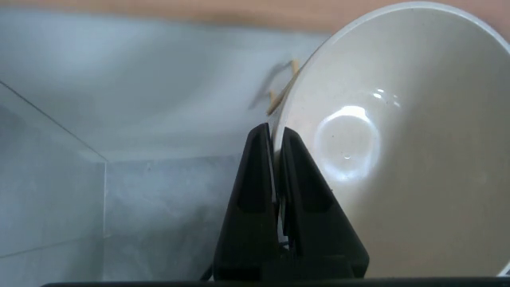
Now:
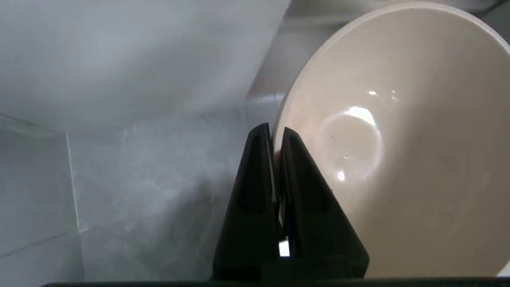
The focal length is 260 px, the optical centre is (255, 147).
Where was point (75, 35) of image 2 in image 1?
[166, 122]
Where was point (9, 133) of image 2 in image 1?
[83, 160]
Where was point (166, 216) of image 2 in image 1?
[171, 231]
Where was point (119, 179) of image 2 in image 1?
[140, 199]
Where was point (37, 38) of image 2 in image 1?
[148, 122]
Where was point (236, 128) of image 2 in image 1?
[230, 169]
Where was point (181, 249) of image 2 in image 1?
[179, 258]
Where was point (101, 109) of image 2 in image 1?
[148, 151]
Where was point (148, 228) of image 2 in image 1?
[156, 239]
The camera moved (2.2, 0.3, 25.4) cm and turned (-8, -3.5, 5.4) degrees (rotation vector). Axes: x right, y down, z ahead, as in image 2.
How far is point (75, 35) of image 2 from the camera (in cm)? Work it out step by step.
Same point in image 1: (166, 122)
Lens distortion: small
Corrected for the turn = (166, 122) rotated by (8, 3.5, -5.4) degrees = (178, 93)
Disparity in x = 178 - 75 = 103 px
Pixels from centre = 178 - 255 = -77 px
Depth = (focal length · move right - pixels from centre · move ahead) / disparity = (260 · 2.2 - (-77) · 25.4) / 103 = (572 - (-1955.8)) / 103 = 2527.8 / 103 = 24.5 cm
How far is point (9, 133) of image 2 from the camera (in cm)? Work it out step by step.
Same point in image 1: (83, 160)
Lens distortion: small
Corrected for the turn = (83, 160) rotated by (8, 3.5, -5.4) degrees = (105, 139)
Disparity in x = 105 - 9 = 96 px
Pixels from centre = 105 - 255 = -150 px
Depth = (focal length · move right - pixels from centre · move ahead) / disparity = (260 · 2.2 - (-150) · 25.4) / 96 = (572 - (-3810)) / 96 = 4382 / 96 = 45.6 cm
